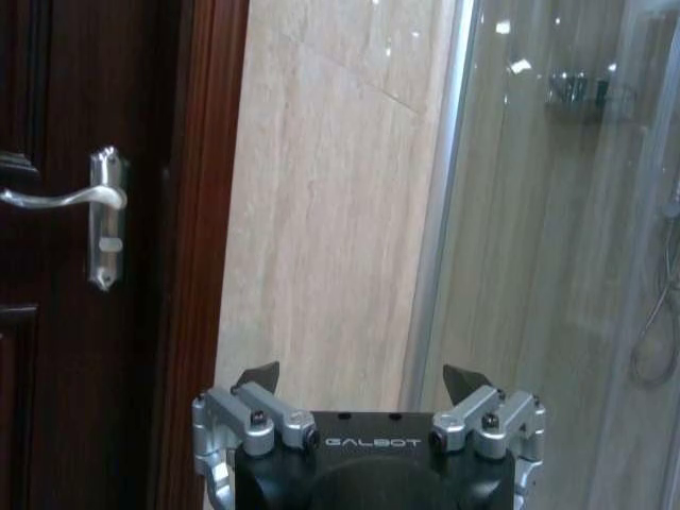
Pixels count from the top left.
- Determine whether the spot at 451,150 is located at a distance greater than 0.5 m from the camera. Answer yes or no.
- yes
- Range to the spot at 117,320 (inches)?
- 19.2 in
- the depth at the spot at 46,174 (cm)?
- 41.8 cm
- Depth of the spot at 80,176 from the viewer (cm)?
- 44.0 cm
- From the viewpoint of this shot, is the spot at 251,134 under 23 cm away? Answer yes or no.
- no
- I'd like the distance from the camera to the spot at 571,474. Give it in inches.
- 23.2 in
